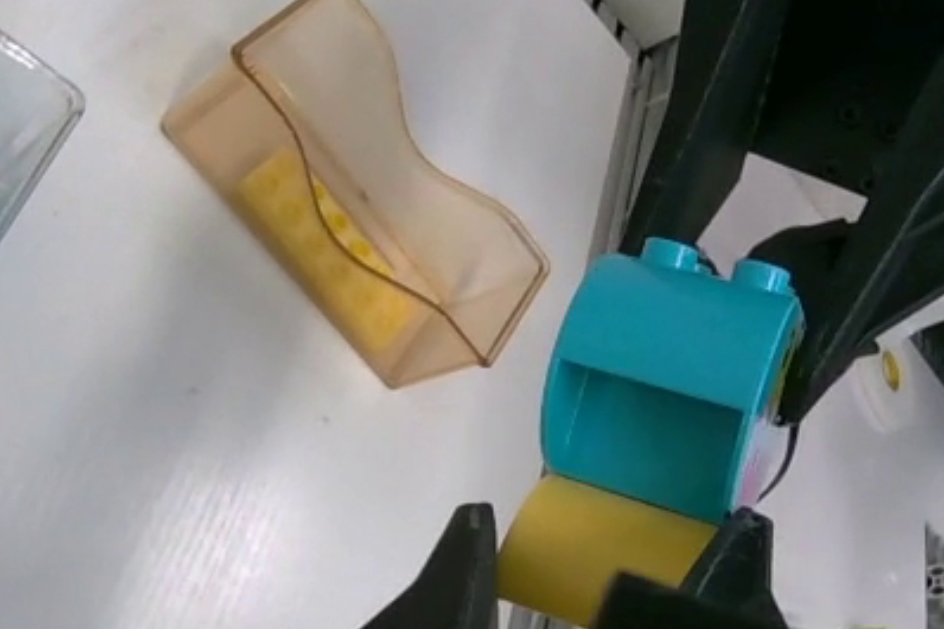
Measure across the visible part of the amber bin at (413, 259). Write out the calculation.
True size ~ 16.0 cm
Edge pixels: (240, 41), (504, 342)
Size in the image = sqrt((504 - 240)**2 + (342 - 41)**2) = 400 px
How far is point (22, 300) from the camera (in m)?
0.324
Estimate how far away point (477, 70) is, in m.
0.552
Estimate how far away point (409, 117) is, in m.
0.497
